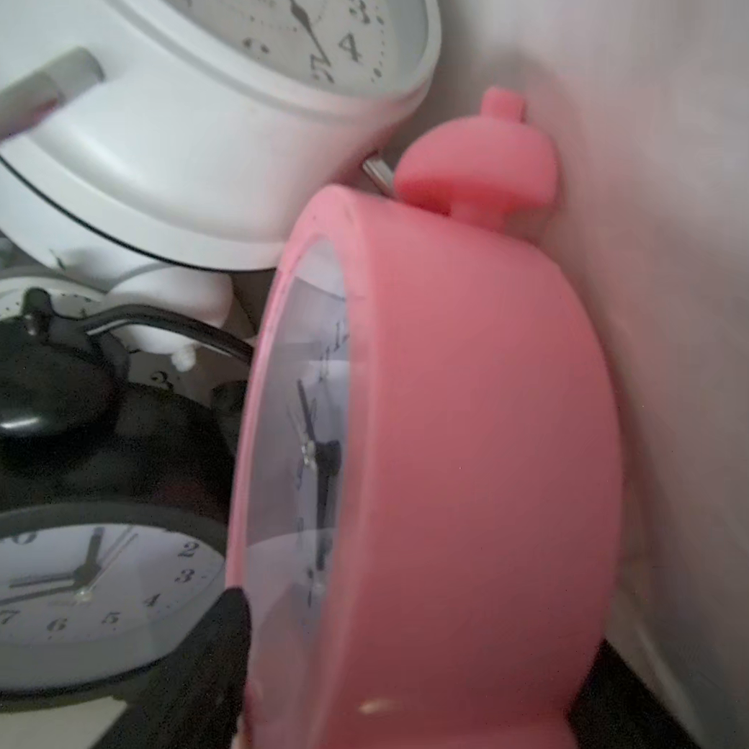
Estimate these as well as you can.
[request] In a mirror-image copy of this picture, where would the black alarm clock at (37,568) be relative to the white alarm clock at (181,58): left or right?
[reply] right
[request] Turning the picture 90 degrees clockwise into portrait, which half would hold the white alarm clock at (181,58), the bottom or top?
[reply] top
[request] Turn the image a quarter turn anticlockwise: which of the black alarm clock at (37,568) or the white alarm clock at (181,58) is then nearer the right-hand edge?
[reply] the black alarm clock
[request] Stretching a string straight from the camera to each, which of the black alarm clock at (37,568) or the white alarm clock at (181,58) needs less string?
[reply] the white alarm clock
